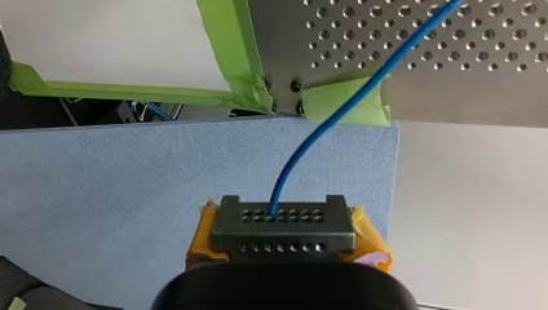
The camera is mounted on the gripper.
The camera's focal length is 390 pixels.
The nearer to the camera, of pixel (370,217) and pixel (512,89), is pixel (512,89).
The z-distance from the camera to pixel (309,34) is three hundred twenty millimetres.
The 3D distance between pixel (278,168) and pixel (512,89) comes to two hundred forty-six millimetres.
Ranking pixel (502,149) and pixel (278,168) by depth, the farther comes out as pixel (502,149).
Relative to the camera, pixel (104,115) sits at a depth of eight hundred fifty-seven millimetres.
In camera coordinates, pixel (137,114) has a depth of nine hundred fifty-five millimetres.
